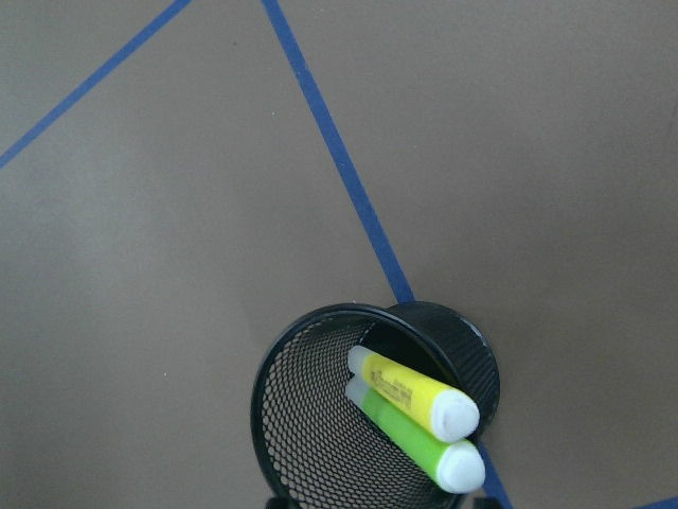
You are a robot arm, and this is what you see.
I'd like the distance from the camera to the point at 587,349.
237 mm from the camera.
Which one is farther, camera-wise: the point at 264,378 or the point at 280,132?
I'd go with the point at 280,132.
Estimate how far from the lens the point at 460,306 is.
Roughly 262 mm.
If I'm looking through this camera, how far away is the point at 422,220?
The point at 422,220 sits about 273 mm away.
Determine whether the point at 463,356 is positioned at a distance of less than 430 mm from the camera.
Yes
